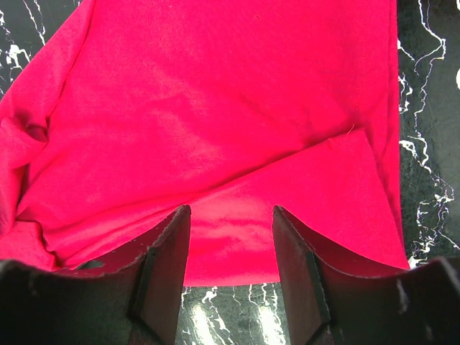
What's the distance between the gripper's fingertips and the red cloth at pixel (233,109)? No need to be exact. Tell me briefly.
=> Distance from the fingertips to the red cloth: 121 millimeters.
